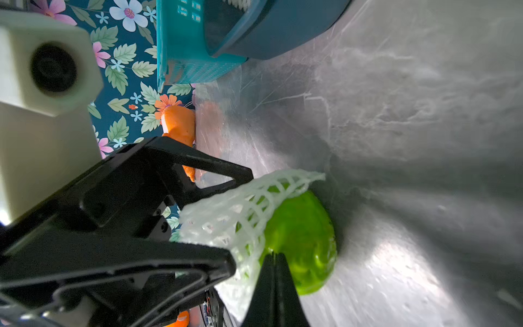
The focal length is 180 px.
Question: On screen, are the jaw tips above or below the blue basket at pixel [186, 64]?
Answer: The jaw tips appear below the blue basket at pixel [186, 64] in the photo.

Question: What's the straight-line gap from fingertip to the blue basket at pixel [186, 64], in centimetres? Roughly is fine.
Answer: About 23 centimetres straight-line.

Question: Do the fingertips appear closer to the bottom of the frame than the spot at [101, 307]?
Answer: No.

